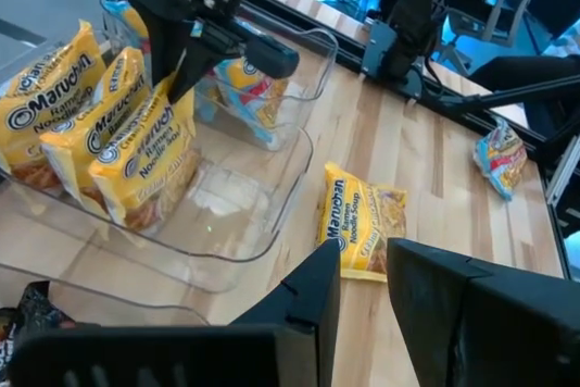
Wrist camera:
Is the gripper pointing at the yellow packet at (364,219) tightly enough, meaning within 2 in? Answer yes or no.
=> No.
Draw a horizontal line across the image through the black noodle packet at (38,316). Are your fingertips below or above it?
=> Above.
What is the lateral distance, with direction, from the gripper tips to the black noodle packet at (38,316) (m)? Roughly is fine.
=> 0.19 m to the left.
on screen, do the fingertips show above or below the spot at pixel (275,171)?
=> Below.
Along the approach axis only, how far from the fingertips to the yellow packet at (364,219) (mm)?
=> 302 mm.
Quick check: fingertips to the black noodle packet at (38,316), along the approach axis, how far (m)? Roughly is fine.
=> 0.08 m.
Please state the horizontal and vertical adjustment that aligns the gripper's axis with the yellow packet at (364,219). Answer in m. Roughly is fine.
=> 0.03 m to the right; 0.12 m down.
